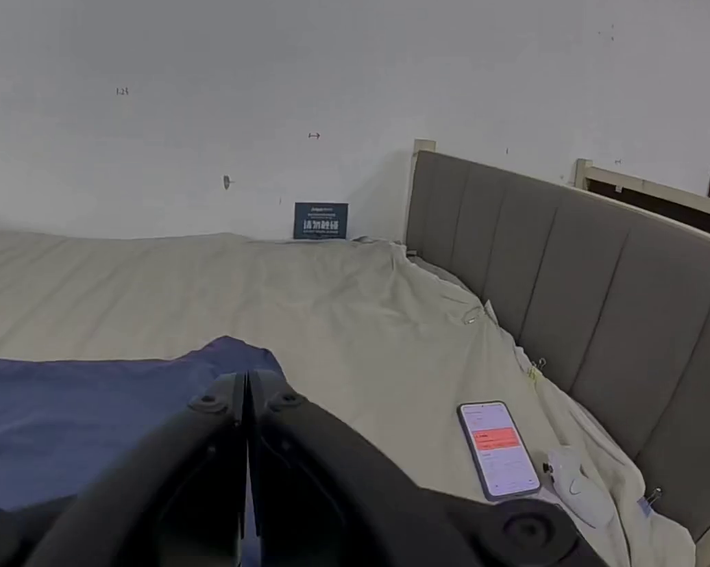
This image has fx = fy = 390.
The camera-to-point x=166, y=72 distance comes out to 36.7 inches.
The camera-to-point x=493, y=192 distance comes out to 30.9 inches.
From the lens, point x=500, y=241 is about 29.9 inches away.
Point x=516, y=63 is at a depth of 48.7 inches.
